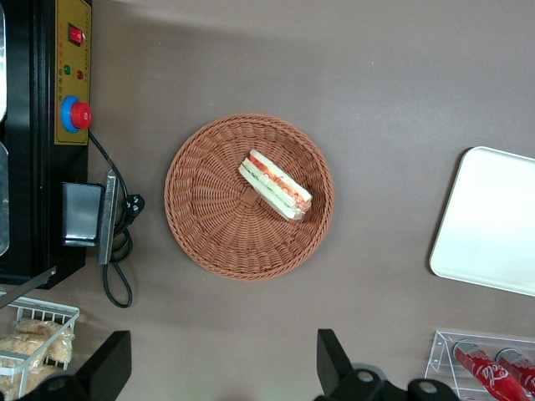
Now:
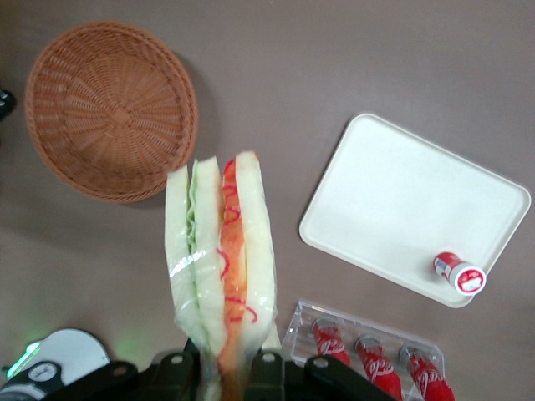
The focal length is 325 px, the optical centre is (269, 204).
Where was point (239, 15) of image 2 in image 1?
[344, 79]
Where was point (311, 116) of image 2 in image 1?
[424, 158]
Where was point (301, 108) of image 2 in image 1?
[413, 152]
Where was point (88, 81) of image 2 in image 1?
[213, 169]
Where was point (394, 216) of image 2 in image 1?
[515, 233]
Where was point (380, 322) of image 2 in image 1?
[516, 335]
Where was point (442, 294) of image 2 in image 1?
out of view
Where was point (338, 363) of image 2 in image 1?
on the gripper
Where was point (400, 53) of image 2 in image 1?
[499, 84]
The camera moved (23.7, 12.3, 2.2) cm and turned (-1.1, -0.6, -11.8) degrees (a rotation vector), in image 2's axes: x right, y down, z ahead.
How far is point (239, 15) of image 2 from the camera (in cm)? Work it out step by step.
Match in image 1: (344, 79)
Lens distortion: small
Without the rotation = (344, 79) rotated by (1.1, 0.6, 11.8) degrees = (373, 90)
Shift in x = 373 − 239 = 134 px
Pixels from centre = 373 − 269 = 104 px
Depth = (focal length × move right − pixels from centre × move ahead) / shift = (325 × 23.7 − 104 × 2.2) / 134 = (7702.5 − 228.8) / 134 = 7473.7 / 134 = 55.8 cm
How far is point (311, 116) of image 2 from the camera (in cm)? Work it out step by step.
Match in image 1: (424, 158)
Lens distortion: small
Without the rotation = (424, 158) rotated by (1.1, 0.6, 11.8) degrees = (435, 185)
Shift in x = 435 − 311 = 124 px
Pixels from centre = 435 − 269 = 166 px
Depth = (focal length × move right − pixels from centre × move ahead) / shift = (325 × 23.7 − 166 × 2.2) / 124 = (7702.5 − 365.2) / 124 = 7337.3 / 124 = 59.2 cm
